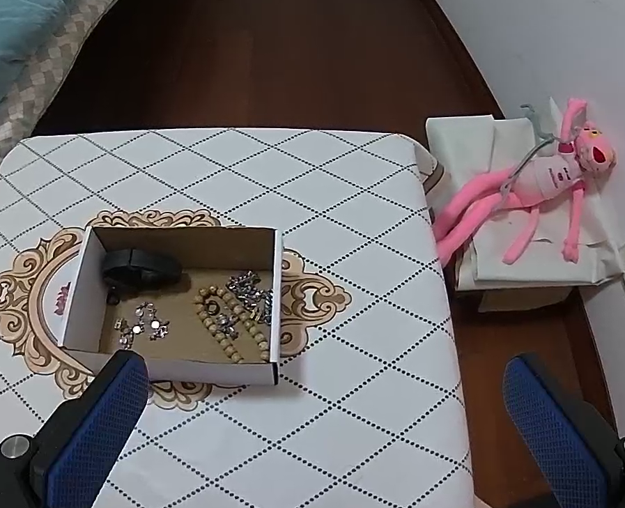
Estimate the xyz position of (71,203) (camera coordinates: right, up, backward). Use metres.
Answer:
(-0.291, 0.058, -0.458)

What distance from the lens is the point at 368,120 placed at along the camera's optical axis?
1.22 m

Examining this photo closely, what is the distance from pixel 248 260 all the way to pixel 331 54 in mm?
1201

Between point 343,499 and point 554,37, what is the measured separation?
1.03 meters

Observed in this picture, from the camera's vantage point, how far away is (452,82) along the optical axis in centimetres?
135.8

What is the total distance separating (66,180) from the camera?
474 millimetres

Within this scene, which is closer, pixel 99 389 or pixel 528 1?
pixel 99 389

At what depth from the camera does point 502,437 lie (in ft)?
2.50

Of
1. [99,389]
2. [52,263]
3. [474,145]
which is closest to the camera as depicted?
[99,389]

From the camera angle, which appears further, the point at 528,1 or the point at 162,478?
the point at 528,1

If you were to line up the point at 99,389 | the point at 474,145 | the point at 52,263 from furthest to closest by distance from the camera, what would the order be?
the point at 474,145
the point at 52,263
the point at 99,389

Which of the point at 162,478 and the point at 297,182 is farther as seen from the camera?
the point at 297,182

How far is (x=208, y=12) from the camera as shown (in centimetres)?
151.4

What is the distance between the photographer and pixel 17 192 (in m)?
0.46

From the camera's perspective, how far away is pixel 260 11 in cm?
152.2

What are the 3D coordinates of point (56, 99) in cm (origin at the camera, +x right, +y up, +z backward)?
(-87.1, 50.7, -120.2)

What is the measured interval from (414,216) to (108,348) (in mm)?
352

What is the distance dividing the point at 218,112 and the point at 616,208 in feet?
3.51

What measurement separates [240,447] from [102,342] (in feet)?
0.54

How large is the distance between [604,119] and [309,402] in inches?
31.37

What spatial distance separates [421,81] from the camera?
4.402ft

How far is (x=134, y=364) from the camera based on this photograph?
103 mm

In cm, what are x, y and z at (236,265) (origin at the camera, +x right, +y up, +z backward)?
(-7.4, -1.1, -41.6)
